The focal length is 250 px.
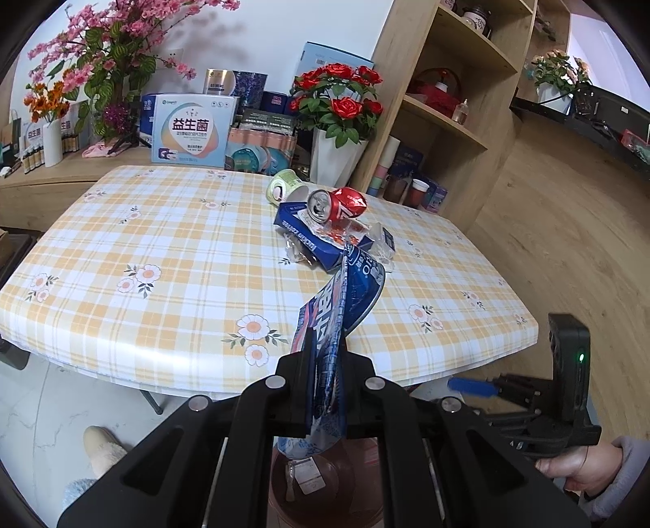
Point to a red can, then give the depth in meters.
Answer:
[339, 204], 0.382 meters

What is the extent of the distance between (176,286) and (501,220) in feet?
3.377

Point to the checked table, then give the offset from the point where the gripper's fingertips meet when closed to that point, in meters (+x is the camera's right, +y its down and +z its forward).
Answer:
(162, 260), offset (-0.238, -0.049, 0.184)

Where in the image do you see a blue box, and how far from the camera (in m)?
(313,239), 0.381 m

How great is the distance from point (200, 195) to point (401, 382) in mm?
520

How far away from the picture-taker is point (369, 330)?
337 millimetres

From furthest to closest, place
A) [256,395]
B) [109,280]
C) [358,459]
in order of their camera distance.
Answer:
[358,459] > [109,280] > [256,395]

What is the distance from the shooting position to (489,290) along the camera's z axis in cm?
55.0

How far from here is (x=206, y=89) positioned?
0.610 metres

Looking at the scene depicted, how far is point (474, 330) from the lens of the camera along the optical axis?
403 millimetres

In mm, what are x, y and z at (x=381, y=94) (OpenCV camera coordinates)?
(190, -574, 655)

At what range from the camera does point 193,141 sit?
632mm

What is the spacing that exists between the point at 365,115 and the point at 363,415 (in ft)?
2.494

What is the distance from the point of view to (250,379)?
243 mm

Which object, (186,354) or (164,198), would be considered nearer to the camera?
(186,354)

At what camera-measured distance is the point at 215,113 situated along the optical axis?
1.934 ft

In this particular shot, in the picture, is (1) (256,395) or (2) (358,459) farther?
(2) (358,459)

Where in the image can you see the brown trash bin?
(357, 499)

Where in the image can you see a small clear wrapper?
(383,244)

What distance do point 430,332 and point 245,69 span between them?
105.9 cm

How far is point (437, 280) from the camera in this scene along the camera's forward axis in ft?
1.633

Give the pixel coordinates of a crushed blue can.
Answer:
(345, 300)

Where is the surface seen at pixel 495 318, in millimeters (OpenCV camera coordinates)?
(387, 110, 458)
